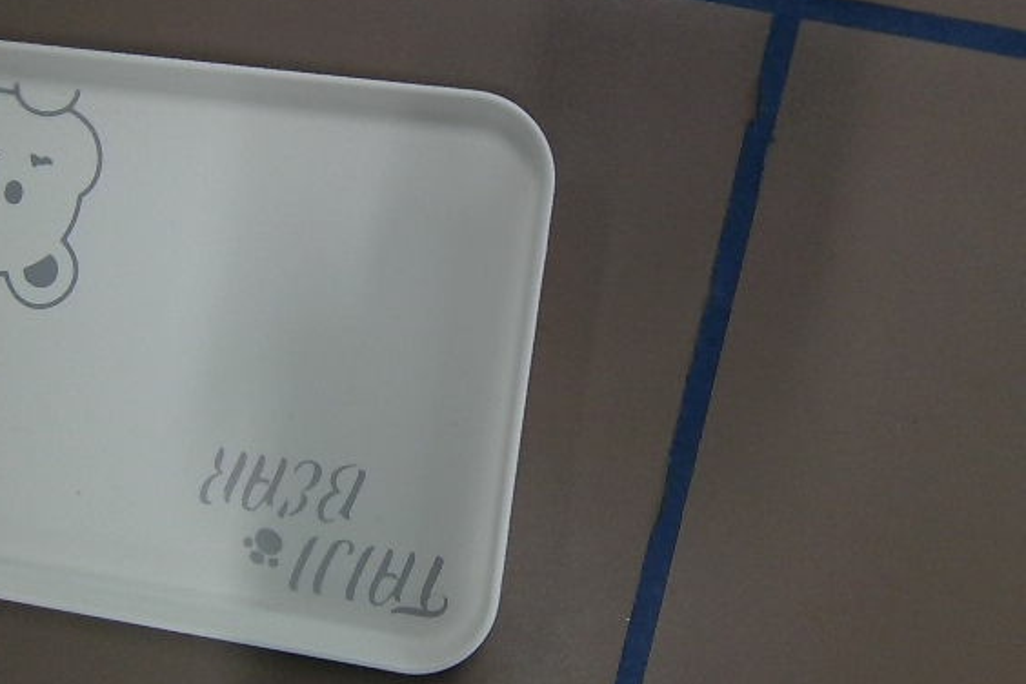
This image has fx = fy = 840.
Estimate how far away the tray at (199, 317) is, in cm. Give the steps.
Real size ~ 22.4 cm
Edge pixels: (153, 625), (212, 64)
Size in the image = sqrt((212 - 153)**2 + (625 - 64)**2) = 564 px
Depth = focal length * real size / size in the image = 840 * 22.4 / 564 = 33.4 cm
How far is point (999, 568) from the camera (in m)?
0.310
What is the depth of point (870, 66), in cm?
31.0
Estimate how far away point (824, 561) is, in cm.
31.6
